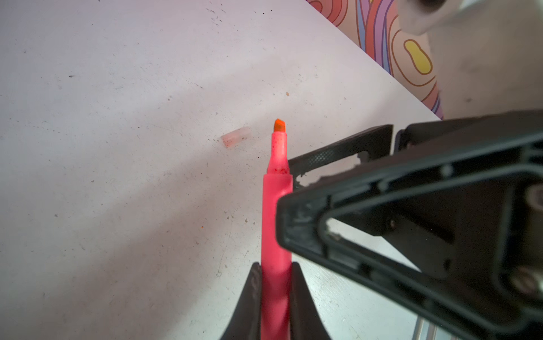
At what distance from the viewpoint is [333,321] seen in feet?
0.653

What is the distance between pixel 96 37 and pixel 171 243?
289 millimetres

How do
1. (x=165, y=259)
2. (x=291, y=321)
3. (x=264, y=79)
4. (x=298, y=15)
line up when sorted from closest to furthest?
(x=291, y=321) → (x=165, y=259) → (x=264, y=79) → (x=298, y=15)

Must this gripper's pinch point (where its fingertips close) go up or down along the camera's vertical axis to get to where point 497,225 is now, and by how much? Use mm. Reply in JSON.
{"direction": "up", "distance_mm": 36}

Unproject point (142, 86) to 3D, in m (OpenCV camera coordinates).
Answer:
(-0.173, -0.098, 0.251)

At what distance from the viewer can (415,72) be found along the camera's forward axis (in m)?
0.498

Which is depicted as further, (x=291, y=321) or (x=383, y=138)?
(x=383, y=138)

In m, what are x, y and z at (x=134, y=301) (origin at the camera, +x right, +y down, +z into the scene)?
(-0.116, 0.105, 0.158)

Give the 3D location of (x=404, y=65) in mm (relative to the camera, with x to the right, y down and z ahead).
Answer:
(349, -251, 505)

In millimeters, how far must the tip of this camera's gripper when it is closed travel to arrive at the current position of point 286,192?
40

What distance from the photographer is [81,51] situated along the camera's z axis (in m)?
0.245

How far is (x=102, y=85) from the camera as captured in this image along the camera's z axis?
0.769ft

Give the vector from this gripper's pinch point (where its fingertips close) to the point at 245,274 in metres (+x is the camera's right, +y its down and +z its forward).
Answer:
(-0.028, 0.052, 0.099)

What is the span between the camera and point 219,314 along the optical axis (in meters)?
0.172

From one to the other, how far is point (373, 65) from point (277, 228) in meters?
0.549

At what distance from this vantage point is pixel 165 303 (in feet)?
0.538

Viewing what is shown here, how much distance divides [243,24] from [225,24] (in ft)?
0.125

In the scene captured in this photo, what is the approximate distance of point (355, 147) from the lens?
0.377 feet

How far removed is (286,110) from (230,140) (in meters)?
0.118

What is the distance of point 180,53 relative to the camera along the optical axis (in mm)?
297

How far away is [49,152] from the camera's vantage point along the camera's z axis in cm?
18.6

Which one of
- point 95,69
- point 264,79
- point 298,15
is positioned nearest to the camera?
point 95,69

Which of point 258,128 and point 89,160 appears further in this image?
point 258,128

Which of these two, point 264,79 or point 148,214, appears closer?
point 148,214

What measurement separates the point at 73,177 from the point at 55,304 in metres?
0.100

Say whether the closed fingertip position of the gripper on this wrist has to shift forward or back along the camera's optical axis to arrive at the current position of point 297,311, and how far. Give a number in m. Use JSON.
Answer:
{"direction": "back", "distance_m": 0.029}

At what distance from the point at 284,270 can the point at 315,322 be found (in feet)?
0.081
